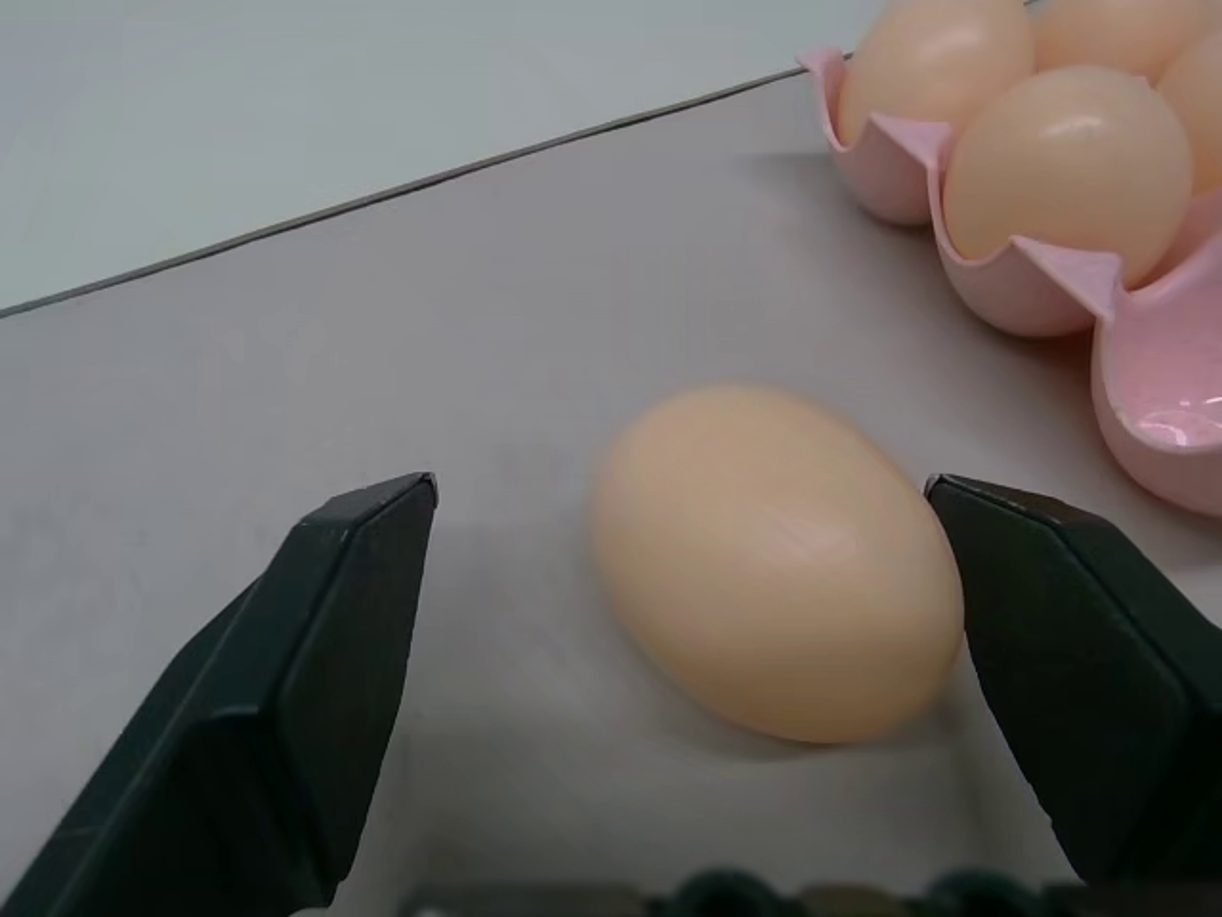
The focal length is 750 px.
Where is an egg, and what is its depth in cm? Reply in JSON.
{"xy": [778, 568], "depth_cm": 8.0}
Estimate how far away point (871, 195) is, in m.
0.16
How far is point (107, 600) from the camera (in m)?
0.11
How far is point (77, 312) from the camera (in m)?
0.15
